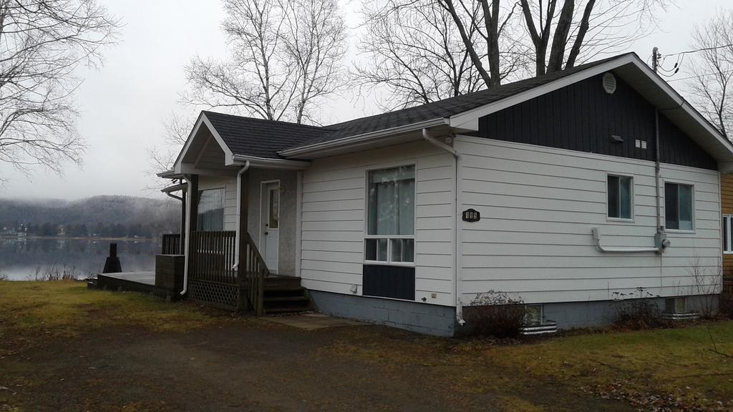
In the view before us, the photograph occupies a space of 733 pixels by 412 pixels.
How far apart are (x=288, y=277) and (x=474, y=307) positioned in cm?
431

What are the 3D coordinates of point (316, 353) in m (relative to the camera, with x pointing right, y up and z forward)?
(-0.67, -1.96, 7.87)

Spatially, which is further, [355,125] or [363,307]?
[355,125]

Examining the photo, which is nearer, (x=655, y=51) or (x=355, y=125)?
(x=355, y=125)

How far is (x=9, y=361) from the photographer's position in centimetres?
726

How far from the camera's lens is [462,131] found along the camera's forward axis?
879cm

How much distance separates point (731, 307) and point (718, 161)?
3210 mm

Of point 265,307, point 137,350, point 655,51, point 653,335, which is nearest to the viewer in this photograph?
point 137,350

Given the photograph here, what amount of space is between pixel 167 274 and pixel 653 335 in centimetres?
989

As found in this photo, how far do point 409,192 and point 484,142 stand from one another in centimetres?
148

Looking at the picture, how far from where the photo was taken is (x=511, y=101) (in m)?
9.16

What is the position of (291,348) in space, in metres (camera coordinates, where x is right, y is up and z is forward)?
(-1.03, -1.97, 8.19)

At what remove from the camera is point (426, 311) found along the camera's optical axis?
9195mm

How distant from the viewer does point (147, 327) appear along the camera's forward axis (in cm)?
986

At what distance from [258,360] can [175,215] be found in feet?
79.6

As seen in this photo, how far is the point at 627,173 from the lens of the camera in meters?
11.2

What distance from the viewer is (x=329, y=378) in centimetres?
660

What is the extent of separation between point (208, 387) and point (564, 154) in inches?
279

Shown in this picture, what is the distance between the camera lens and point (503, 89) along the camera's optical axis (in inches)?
406

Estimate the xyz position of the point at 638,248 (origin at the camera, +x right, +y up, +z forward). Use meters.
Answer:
(5.12, -0.80, 11.15)

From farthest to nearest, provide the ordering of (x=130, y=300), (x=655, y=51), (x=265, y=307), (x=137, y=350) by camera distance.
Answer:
1. (x=655, y=51)
2. (x=130, y=300)
3. (x=265, y=307)
4. (x=137, y=350)

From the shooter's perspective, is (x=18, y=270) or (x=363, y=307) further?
(x=18, y=270)

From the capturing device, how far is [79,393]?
231 inches
